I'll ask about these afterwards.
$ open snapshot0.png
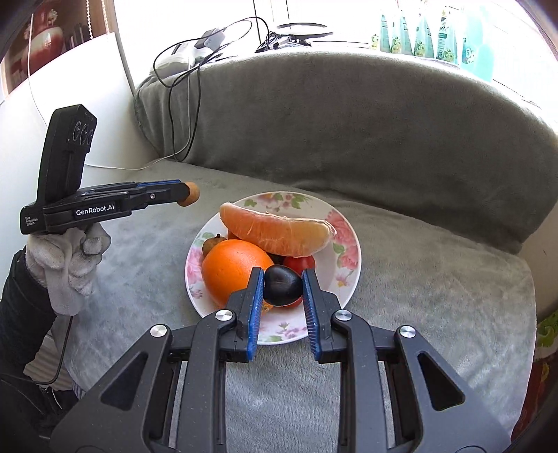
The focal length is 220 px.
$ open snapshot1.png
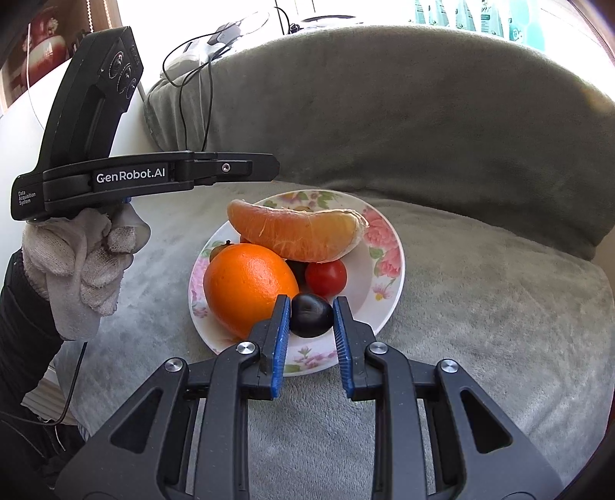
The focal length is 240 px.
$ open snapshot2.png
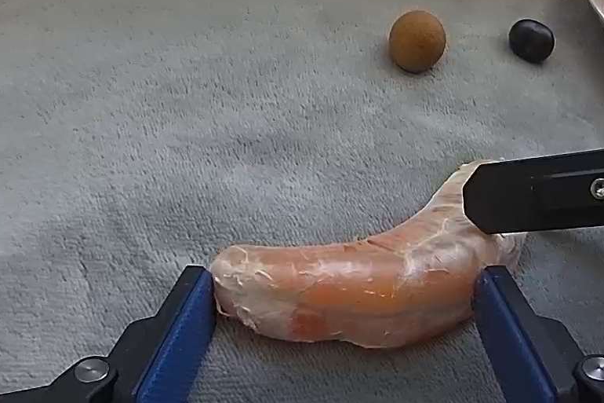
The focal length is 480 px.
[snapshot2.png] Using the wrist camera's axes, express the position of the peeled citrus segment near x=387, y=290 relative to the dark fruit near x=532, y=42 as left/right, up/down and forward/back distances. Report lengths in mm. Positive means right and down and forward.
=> (-83, 86, -111)
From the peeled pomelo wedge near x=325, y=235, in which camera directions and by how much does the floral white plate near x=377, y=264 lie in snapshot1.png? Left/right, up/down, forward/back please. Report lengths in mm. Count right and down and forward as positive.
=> (42, 22, 27)
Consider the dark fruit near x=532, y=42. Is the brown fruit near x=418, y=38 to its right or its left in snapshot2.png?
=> left
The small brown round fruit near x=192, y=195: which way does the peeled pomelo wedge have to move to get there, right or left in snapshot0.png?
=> left
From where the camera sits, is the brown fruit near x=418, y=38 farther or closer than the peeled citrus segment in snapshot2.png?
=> farther
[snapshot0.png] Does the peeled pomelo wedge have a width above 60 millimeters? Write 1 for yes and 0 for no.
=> 0
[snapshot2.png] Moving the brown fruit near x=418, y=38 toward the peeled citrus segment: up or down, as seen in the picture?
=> down
